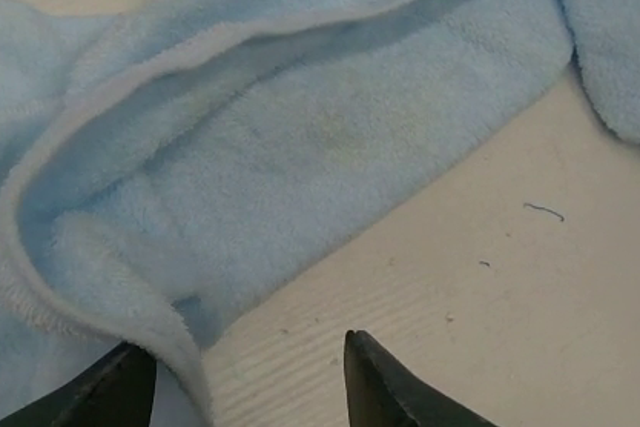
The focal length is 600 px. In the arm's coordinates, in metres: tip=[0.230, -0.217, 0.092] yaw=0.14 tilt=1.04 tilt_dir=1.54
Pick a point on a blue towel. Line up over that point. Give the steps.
Blue towel: pixel (23, 189)
Going straight down, the gripper lands at: (199, 342)
Gap right in the image ≈ -0.062 m
Gap up in the image ≈ 0.048 m
Image right, in the arm's axes = (cos(yaw), sin(yaw)) = (cos(0.14), sin(0.14)) = (0.990, 0.140)
Image up, in the arm's axes = (-sin(yaw), cos(yaw)) = (-0.140, 0.990)
Move = gap right × image right + gap up × image up = -0.062 × (0.990, 0.140) + 0.048 × (-0.140, 0.990) = (-0.068, 0.039) m
Target = tip + move = (0.230, -0.217) + (-0.068, 0.039) = (0.162, -0.178) m
Length of the move = √((-0.068)² + 0.039²) = 0.078 m
Lined up before moving (within 0.02 m)? 0.078 ≥ 0.02, so no
